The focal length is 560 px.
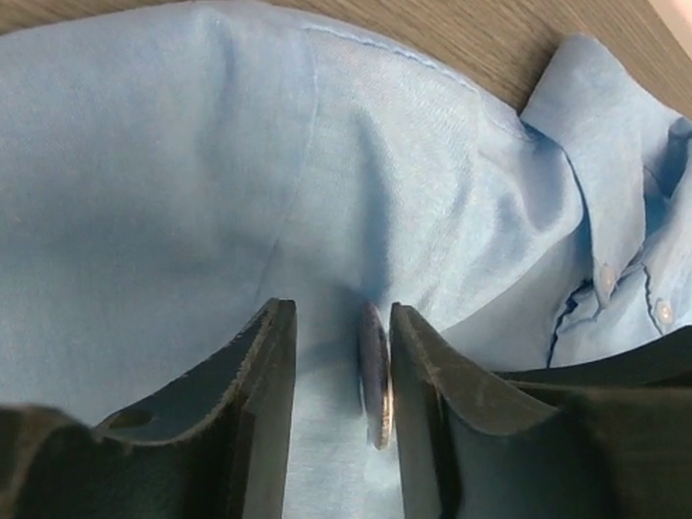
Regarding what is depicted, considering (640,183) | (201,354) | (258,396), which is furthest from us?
(640,183)

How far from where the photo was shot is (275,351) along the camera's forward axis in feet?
0.355

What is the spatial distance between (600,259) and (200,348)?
16.8 cm

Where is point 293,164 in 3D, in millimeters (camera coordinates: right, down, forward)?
(-14, -25, 145)

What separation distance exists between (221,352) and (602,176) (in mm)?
173

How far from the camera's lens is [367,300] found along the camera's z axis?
165 mm

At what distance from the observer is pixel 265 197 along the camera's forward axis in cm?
14.2

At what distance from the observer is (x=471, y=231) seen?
185 mm

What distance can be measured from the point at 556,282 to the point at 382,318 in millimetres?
101

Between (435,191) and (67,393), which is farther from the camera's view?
(435,191)

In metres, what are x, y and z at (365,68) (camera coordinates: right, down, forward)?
(0.006, -0.053, 0.153)

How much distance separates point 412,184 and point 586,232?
0.099 m

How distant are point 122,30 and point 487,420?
106mm

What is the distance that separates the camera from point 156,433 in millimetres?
40

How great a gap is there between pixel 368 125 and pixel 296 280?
4.7 centimetres

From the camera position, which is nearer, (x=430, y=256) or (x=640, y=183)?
(x=430, y=256)

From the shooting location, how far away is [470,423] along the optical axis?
6.8cm

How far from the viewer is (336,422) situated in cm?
16.6

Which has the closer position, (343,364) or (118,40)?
(118,40)

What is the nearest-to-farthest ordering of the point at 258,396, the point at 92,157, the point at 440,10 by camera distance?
the point at 258,396
the point at 92,157
the point at 440,10

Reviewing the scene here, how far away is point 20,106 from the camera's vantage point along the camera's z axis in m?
0.105

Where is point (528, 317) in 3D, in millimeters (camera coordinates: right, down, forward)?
(76, 24, 229)

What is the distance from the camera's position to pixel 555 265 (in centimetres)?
22.8
